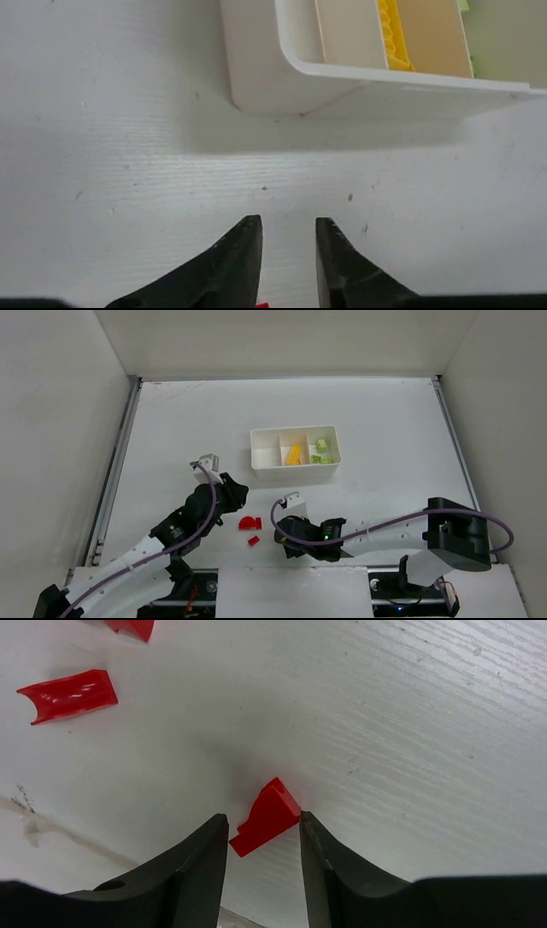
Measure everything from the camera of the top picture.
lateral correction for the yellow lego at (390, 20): Right
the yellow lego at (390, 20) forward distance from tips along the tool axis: 9 in
